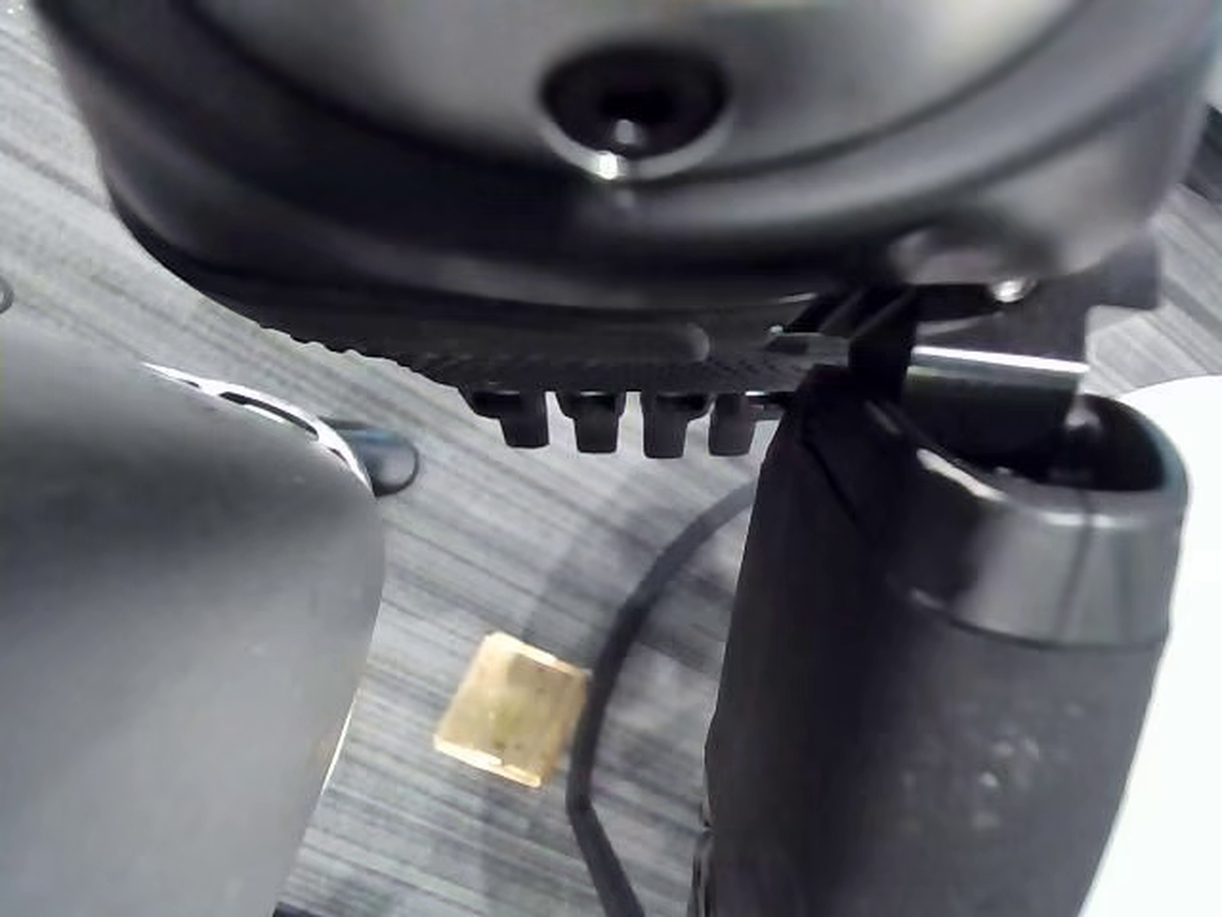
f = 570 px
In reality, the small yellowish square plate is 0.13 m wide.
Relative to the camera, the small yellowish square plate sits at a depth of 0.59 m.
